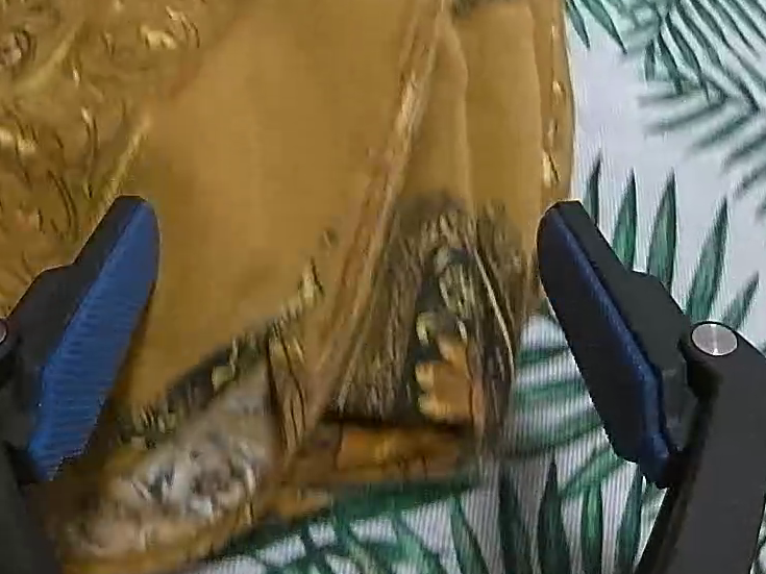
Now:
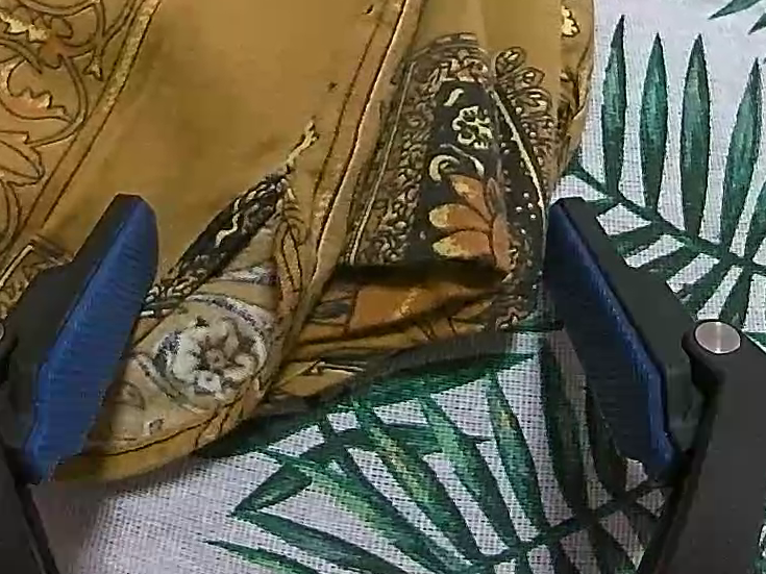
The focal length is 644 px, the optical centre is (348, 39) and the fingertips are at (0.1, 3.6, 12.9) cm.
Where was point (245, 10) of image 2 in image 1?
[239, 145]
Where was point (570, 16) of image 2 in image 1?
[551, 162]
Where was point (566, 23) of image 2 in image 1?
[546, 171]
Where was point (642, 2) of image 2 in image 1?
[620, 138]
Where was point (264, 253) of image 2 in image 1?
[257, 390]
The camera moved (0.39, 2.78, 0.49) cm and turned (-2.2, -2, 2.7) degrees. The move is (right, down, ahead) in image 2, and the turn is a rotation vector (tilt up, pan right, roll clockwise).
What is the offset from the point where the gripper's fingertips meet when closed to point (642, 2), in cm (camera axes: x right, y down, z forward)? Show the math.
In image 1: (620, 138)
Lens distortion: too large to triangulate
Depth by eye ~ 16.0 cm
Right of the camera ~ 7.9 cm
Down from the camera ~ -1.0 cm
From the fingertips = (right, down, depth) - fingertips = (7.9, -1.0, 16.0) - (0.1, 3.6, 12.9) = (7.8, -4.6, 3.1) cm
Between the fingers? no
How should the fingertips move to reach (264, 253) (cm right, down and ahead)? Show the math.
In image 1: (257, 390)
Lens distortion: too large to triangulate
Depth by eye ~ 10.6 cm
Right of the camera ~ -1.5 cm
Down from the camera ~ 3.7 cm
From the fingertips = (right, down, depth) - fingertips = (-1.5, 3.7, 10.6) - (0.1, 3.6, 12.9) = (-1.6, 0.1, -2.3) cm
Between the fingers? yes
